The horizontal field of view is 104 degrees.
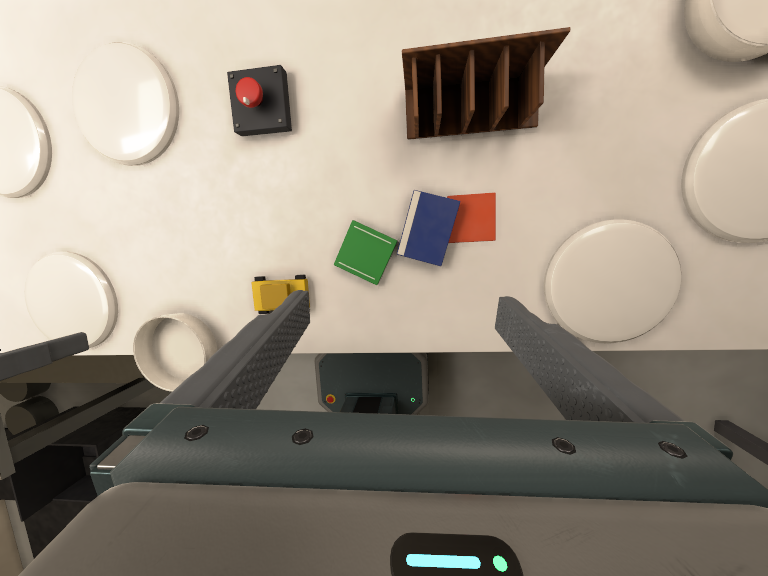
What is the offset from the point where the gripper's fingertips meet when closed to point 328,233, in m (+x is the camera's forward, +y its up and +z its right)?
(0.475, 0.139, -0.139)

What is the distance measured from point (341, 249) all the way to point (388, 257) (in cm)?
10.7

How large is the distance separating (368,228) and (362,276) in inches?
4.20

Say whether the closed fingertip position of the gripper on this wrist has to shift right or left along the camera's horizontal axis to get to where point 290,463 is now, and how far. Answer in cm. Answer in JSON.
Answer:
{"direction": "left", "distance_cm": 3.2}

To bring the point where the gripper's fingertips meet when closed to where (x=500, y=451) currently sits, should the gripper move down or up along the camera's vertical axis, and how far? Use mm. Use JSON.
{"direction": "down", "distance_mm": 20}

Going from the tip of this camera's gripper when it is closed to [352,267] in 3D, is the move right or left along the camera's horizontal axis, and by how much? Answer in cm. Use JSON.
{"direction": "left", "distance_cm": 8.4}

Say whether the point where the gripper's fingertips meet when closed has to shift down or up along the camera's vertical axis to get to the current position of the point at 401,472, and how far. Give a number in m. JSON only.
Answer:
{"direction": "down", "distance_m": 0.022}

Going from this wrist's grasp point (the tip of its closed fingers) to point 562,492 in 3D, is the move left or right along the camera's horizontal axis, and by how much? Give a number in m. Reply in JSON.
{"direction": "right", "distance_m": 0.021}

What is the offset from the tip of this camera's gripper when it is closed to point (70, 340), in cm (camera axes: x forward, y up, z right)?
(16.3, -5.0, -40.1)

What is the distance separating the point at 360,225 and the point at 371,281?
4.94 inches

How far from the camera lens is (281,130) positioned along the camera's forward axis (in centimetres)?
64.8

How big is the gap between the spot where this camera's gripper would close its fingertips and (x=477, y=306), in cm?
50.2

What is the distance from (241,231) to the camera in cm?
70.6

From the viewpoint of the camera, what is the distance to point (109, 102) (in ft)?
2.21

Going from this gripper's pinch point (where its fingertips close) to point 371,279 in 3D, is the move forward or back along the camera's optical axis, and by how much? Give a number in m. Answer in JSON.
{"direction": "forward", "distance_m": 0.465}

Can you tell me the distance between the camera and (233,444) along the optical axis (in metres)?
0.07

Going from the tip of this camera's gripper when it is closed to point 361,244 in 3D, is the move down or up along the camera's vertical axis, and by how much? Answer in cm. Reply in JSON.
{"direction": "up", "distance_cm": 11.1}

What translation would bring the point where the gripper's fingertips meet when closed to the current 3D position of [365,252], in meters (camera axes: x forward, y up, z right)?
(0.457, 0.094, -0.054)

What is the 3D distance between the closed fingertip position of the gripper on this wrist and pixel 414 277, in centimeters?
47.3

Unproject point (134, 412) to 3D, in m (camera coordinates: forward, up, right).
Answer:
(1.866, -0.775, -1.554)
